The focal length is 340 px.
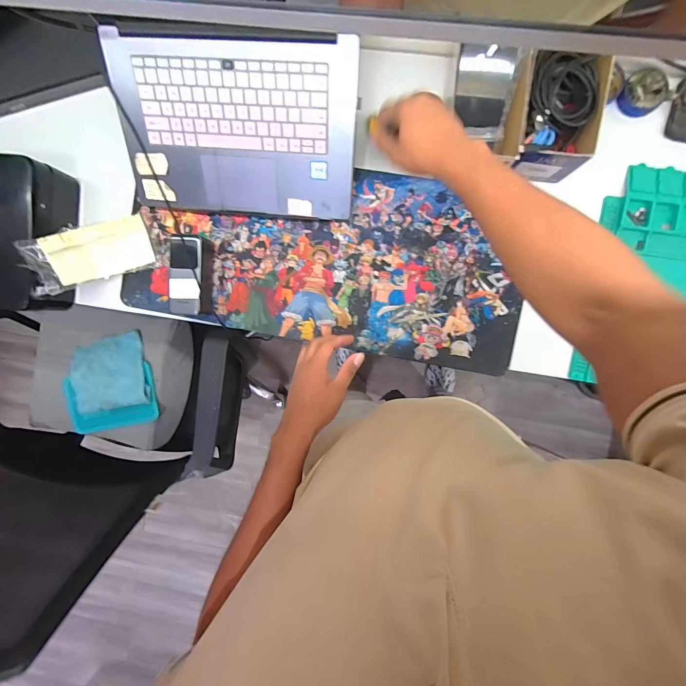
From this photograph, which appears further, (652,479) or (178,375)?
(178,375)

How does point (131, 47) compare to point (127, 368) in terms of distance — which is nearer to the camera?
point (131, 47)

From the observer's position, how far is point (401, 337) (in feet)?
1.914

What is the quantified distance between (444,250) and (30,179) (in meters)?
0.655

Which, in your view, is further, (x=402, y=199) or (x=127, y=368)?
(x=127, y=368)

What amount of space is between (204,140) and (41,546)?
6.040ft

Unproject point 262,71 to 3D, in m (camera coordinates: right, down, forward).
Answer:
(-0.109, -0.367, 0.465)

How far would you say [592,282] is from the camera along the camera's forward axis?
0.274 meters

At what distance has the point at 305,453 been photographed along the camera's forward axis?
43.8cm

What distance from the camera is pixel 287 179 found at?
540 millimetres

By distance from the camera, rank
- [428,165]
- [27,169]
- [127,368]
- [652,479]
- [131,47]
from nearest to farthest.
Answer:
[652,479]
[428,165]
[131,47]
[27,169]
[127,368]

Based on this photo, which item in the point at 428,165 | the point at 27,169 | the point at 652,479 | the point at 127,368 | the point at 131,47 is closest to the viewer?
the point at 652,479

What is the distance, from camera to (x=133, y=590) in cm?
135.1

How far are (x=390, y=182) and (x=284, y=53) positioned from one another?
22.5 cm

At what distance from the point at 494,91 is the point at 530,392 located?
3.369ft

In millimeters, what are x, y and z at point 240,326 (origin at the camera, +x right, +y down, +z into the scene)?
(-182, -29, 609)

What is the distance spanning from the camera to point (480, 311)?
569 mm

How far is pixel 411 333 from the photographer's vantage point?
58.1cm

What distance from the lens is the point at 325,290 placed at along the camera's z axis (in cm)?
58.9

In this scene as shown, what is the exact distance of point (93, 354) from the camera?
0.811 meters

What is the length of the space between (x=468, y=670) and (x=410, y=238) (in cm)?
53.3

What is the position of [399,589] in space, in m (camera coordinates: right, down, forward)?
(0.028, 0.123, 0.172)

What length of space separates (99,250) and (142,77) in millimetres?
270
